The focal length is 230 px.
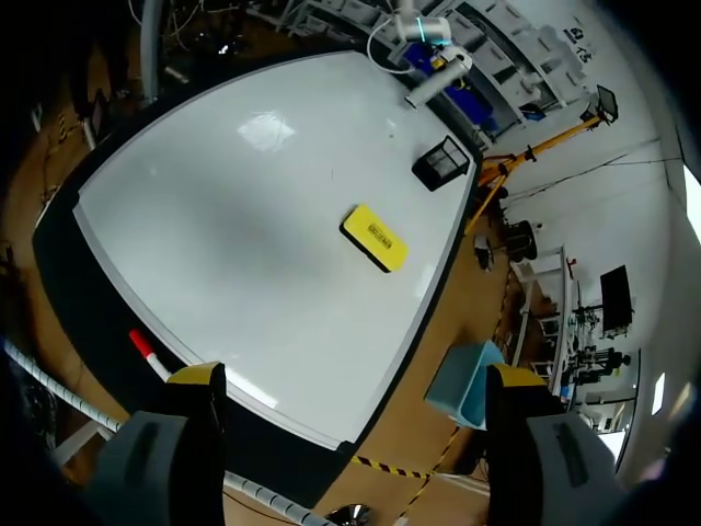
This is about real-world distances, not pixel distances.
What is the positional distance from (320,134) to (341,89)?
0.194 meters

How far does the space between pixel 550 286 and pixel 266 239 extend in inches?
155.55

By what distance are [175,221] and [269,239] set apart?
136 millimetres

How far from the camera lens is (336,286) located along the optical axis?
1.060 feet

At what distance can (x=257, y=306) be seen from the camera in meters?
0.264

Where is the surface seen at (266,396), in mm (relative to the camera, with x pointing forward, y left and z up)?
(241, 112, -159)

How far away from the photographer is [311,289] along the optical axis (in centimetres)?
30.3

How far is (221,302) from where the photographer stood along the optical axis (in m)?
0.242

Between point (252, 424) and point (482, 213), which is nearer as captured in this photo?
point (252, 424)

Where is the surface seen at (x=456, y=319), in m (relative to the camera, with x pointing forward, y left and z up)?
(1.595, -0.752, -0.384)

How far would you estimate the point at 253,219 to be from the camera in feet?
0.929

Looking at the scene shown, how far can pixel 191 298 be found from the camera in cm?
22.3

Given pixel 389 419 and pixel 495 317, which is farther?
pixel 495 317

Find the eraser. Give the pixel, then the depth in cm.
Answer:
(375, 237), 34.3 cm

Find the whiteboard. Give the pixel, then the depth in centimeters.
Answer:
[253, 219], 28.3 centimeters

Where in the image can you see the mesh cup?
(440, 163)

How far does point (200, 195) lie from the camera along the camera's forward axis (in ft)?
0.822

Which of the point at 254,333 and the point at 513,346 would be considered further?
the point at 513,346

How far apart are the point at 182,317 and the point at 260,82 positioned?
45.2 centimetres

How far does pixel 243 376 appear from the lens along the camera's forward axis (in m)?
0.234
